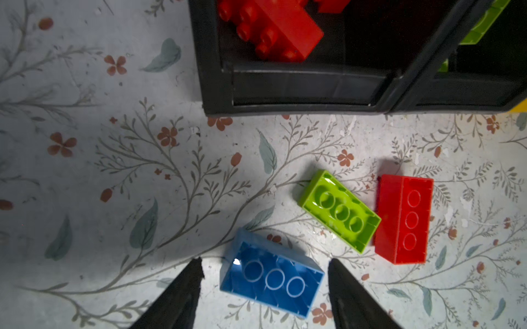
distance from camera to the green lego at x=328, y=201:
14 centimeters
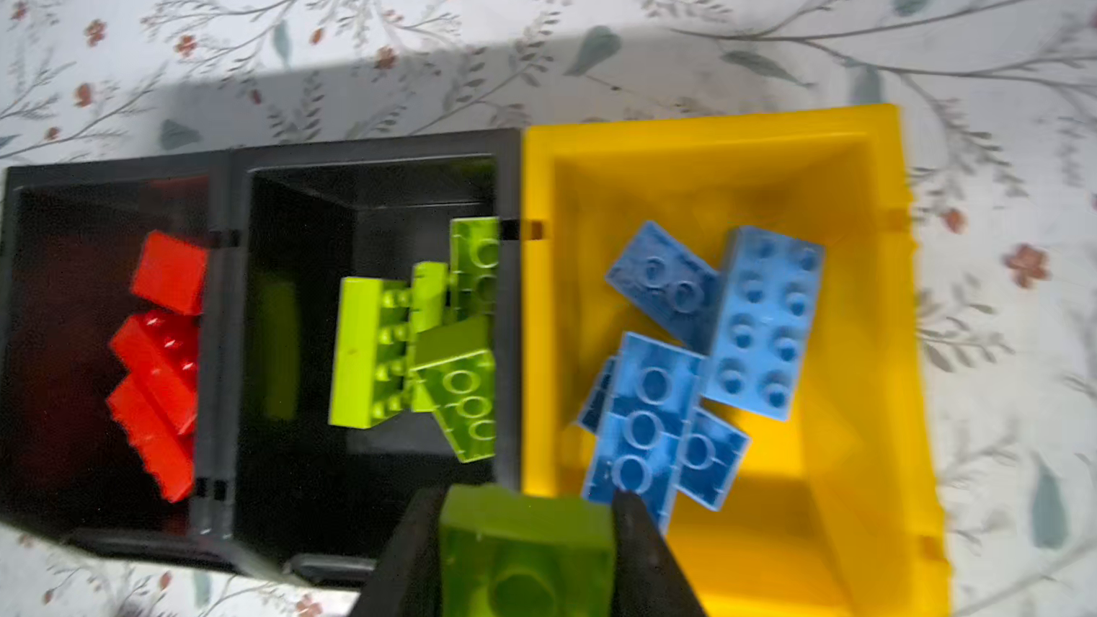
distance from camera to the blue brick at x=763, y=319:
18 centimeters
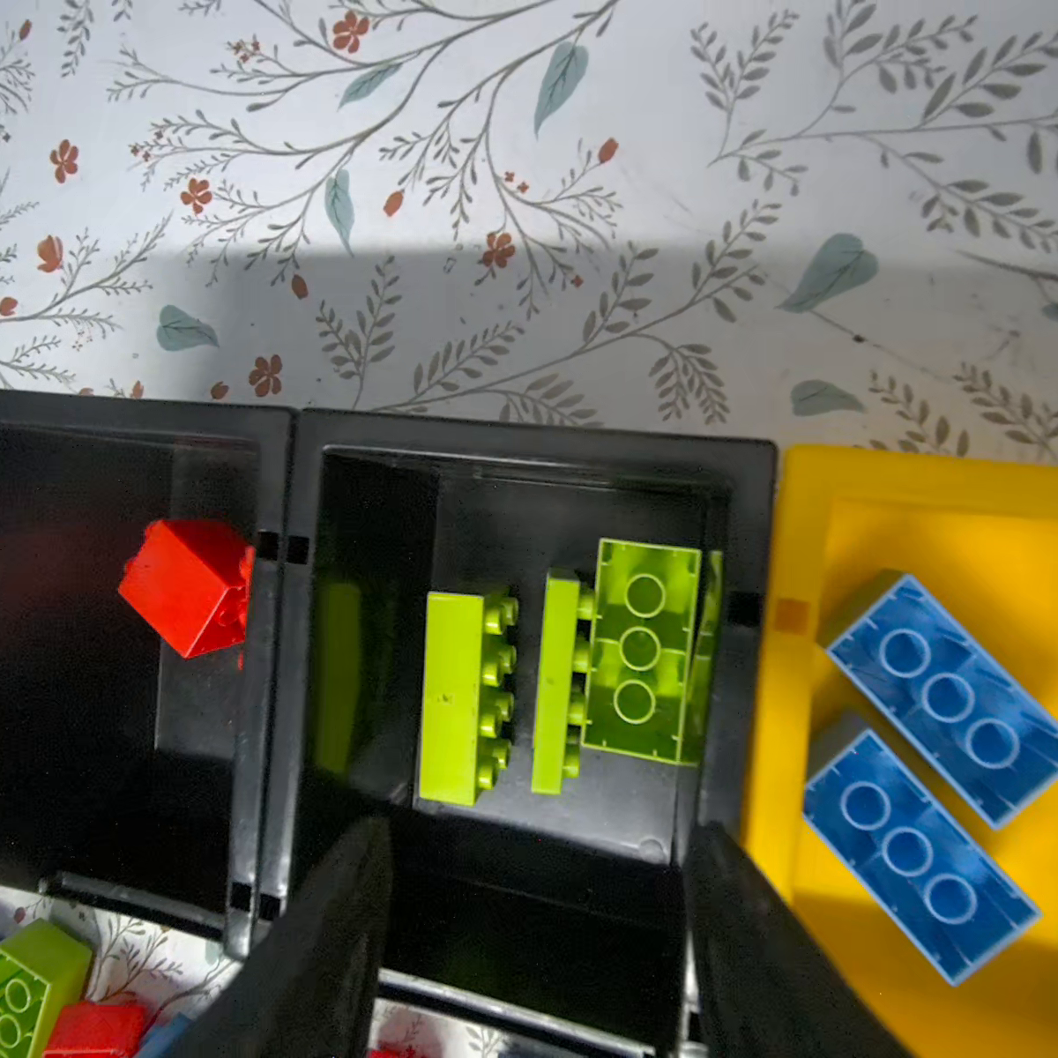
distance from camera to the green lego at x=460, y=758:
19 centimeters
